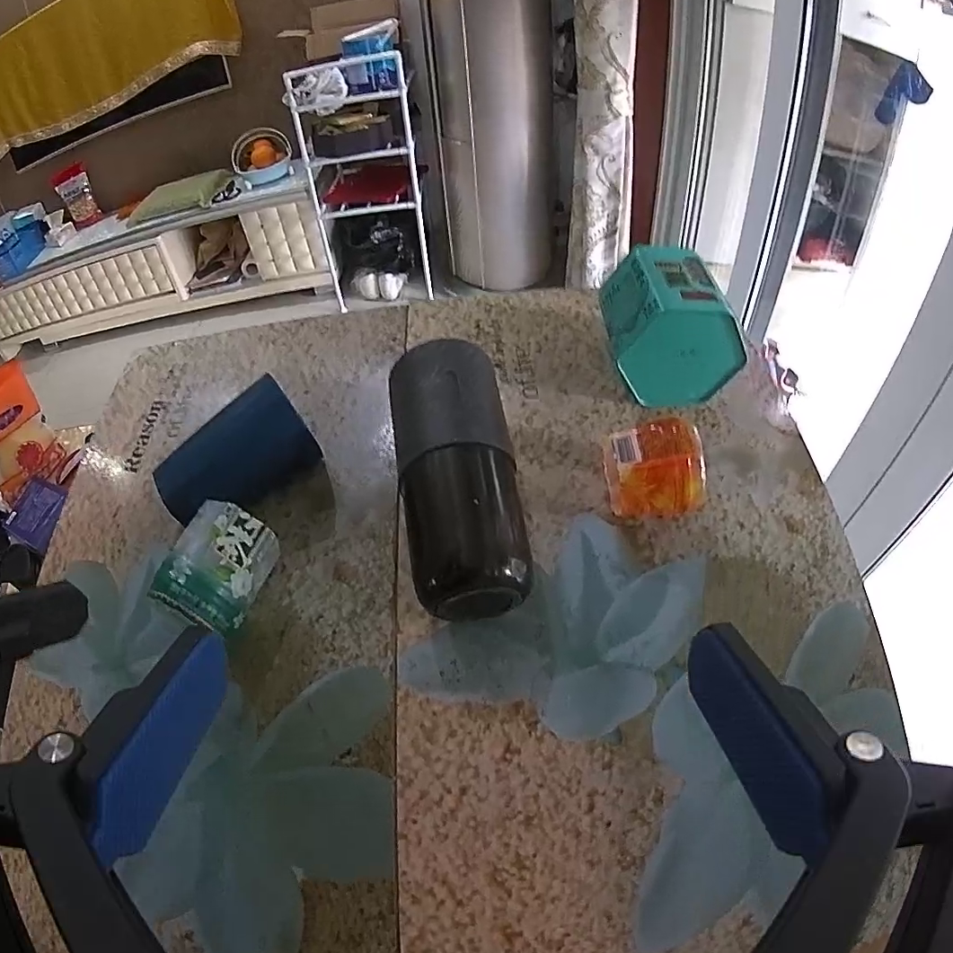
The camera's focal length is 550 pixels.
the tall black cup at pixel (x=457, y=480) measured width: 7.1 centimeters
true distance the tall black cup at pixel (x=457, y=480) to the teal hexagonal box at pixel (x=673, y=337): 19.2 centimeters
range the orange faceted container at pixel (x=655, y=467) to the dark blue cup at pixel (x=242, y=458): 27.1 centimeters
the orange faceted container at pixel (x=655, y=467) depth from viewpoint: 32.1 centimeters
